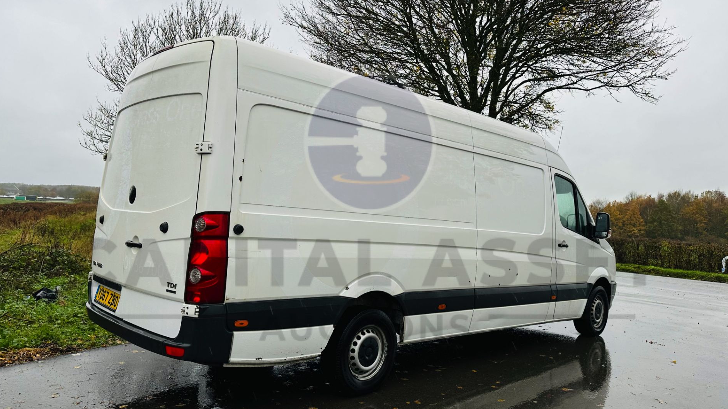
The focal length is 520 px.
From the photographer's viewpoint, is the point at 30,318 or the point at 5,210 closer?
the point at 30,318

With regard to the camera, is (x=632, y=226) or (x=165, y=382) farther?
(x=632, y=226)

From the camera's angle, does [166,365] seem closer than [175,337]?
No

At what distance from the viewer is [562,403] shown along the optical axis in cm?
446

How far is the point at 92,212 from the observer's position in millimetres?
15683

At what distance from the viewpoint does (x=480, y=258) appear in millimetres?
5328

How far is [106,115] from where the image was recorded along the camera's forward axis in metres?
16.8

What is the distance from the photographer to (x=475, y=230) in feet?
17.4

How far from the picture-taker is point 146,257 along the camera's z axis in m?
3.76

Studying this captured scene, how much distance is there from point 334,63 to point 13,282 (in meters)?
9.76

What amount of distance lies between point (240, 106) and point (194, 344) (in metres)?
1.63

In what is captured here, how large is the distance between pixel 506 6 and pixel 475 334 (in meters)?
8.74

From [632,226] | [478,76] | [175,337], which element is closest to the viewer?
[175,337]

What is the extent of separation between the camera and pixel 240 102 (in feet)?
11.9

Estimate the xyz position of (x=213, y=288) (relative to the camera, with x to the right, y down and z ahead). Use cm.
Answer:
(-99, 55, 345)

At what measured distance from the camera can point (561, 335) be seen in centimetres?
751

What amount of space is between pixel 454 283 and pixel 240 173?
247cm

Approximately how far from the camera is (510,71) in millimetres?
14310

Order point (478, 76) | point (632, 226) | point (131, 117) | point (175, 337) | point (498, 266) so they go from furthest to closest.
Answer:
point (632, 226), point (478, 76), point (498, 266), point (131, 117), point (175, 337)

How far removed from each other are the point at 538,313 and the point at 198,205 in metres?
4.35

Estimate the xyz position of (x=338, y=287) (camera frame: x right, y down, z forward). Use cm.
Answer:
(-20, 64, 404)

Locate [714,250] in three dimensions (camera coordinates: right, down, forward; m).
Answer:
(15.84, 2.11, 23.52)

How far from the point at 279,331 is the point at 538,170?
160 inches
